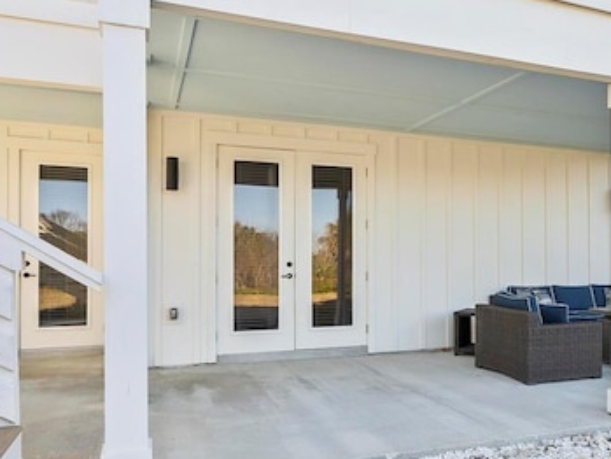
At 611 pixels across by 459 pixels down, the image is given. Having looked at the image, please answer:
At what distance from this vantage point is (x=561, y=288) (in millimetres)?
6696

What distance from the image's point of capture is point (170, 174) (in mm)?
6300

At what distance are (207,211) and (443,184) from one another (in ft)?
9.60

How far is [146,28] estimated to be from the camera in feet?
10.1

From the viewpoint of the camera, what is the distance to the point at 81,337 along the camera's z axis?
6937 mm

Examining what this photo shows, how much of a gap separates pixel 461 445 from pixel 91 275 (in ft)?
7.67

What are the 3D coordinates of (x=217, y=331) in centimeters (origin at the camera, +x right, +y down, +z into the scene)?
(-94, 115, 633)

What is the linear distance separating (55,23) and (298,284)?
132 inches

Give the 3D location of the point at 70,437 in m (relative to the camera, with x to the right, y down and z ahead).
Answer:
(-1.51, 1.38, 3.85)

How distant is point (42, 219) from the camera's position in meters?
6.94

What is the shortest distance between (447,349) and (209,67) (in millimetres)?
4353

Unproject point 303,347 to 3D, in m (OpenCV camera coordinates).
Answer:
(0.00, 1.39, 6.47)

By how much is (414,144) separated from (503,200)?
4.85 ft

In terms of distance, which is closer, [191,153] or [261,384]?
[261,384]

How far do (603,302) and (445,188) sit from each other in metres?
2.55

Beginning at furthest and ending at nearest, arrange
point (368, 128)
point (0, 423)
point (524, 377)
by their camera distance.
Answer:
point (368, 128) → point (524, 377) → point (0, 423)

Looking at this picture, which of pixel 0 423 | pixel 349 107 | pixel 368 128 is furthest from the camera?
pixel 368 128

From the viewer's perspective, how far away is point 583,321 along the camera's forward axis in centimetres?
508

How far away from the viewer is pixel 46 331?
6830 millimetres

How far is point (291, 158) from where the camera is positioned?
261 inches

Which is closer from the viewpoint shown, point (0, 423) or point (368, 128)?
point (0, 423)

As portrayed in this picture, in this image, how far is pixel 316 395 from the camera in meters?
4.71
